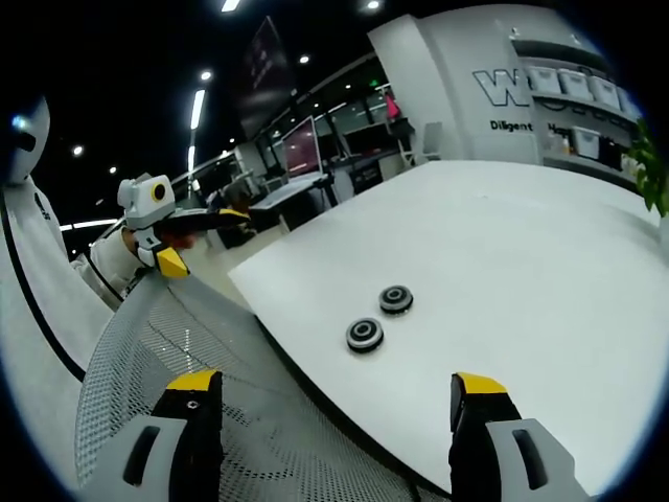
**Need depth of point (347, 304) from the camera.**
~0.31 meters

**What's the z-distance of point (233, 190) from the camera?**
~3.52 meters

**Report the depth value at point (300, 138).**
~0.77 meters

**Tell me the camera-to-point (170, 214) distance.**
~0.25 meters

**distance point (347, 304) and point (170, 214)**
~0.30 meters

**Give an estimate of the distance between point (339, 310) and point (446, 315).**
~0.15 meters

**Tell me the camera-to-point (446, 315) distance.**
~0.23 meters

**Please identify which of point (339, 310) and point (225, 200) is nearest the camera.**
Point (339, 310)

